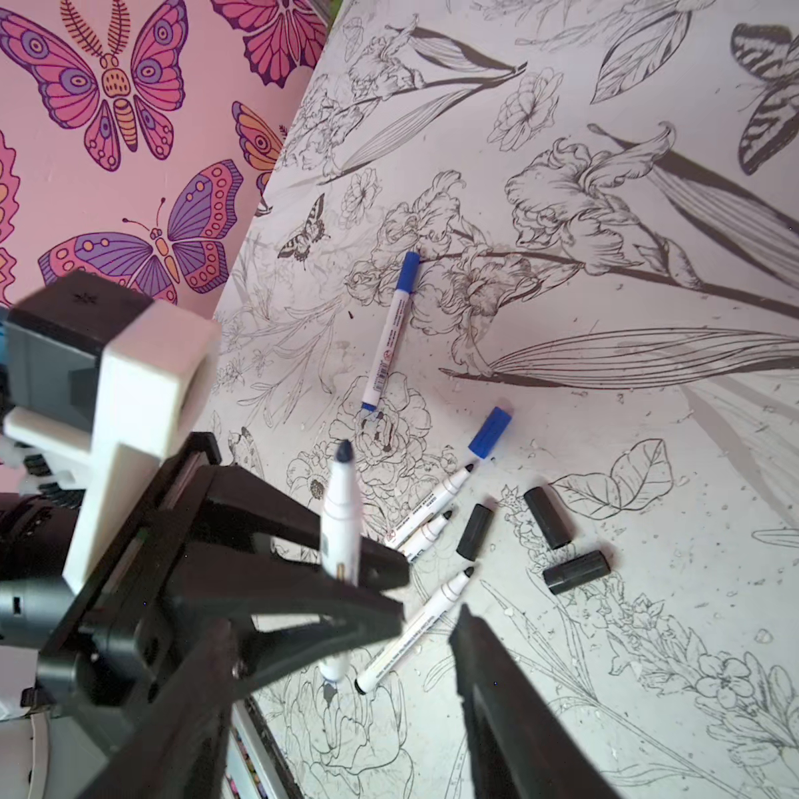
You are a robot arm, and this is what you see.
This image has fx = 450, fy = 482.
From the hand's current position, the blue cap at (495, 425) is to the right.
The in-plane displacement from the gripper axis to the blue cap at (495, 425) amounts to 11 centimeters to the right and 7 centimeters down.
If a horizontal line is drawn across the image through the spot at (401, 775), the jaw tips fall above it.
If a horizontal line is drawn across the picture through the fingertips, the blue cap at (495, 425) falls above it.
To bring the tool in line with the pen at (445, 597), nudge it right.
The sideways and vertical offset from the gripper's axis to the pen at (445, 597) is 7 centimeters to the right and 17 centimeters down.
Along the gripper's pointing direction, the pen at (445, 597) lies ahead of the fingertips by 15 centimeters.
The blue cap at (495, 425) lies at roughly 31 centimeters from the camera.
